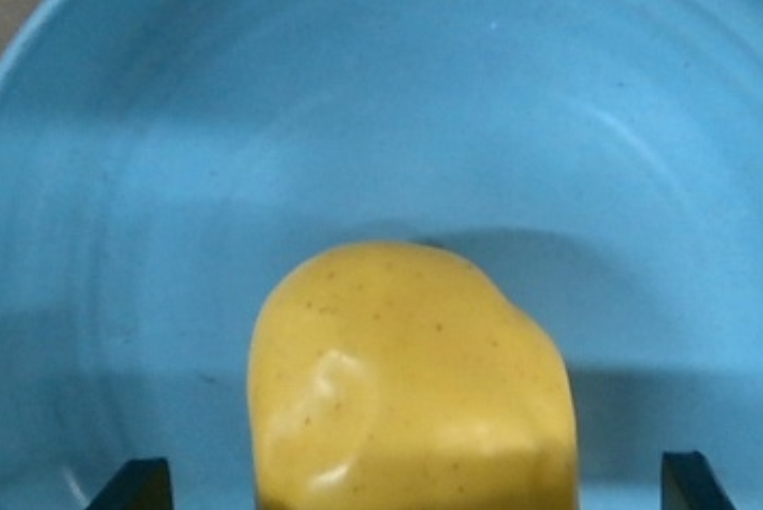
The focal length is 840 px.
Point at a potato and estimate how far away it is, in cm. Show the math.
Pixel: (415, 465)
Edge pixels: (254, 465), (577, 465)
Apparent size = 577 - 254 = 323 px
Actual size ≈ 5.3 cm
Distance = focal length × actual size / apparent size = 840 × 5.3 / 323 = 13.8 cm
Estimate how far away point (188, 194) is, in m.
0.168
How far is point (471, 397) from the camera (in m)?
0.132
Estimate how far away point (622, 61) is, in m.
0.154
